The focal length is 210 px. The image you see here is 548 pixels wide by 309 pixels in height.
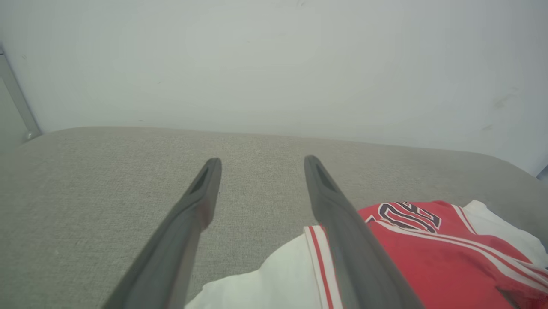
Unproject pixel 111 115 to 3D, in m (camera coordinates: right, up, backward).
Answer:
(-0.420, 0.085, -0.540)

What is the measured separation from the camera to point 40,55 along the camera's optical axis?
446 mm

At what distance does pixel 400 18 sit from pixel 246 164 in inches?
19.99

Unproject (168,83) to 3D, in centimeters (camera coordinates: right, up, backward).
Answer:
(-25.3, 15.8, -51.1)

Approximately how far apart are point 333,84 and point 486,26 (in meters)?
0.44

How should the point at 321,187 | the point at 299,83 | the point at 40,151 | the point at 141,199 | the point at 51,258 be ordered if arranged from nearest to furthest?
the point at 321,187 < the point at 51,258 < the point at 141,199 < the point at 40,151 < the point at 299,83

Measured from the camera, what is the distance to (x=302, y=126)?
61.1 cm

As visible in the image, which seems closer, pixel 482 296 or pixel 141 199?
pixel 482 296

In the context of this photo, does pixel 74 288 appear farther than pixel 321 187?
Yes

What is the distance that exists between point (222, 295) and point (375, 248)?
6.15 inches

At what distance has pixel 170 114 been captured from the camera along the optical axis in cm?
55.3

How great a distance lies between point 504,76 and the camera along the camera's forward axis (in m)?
0.60

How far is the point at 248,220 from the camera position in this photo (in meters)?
0.24

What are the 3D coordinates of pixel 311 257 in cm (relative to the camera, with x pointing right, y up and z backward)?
(3.2, -9.0, -17.2)

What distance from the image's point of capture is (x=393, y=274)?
2.12 inches

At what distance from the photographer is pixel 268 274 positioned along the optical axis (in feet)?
0.58

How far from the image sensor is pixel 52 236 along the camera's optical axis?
194 millimetres

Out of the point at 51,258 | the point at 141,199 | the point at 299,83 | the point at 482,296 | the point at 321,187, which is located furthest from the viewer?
the point at 299,83

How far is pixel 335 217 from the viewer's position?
0.07 metres

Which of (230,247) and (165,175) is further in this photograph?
(165,175)

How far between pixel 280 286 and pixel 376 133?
1.977ft

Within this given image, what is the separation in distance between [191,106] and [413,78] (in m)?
0.61

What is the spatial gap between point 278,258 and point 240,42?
45.9cm
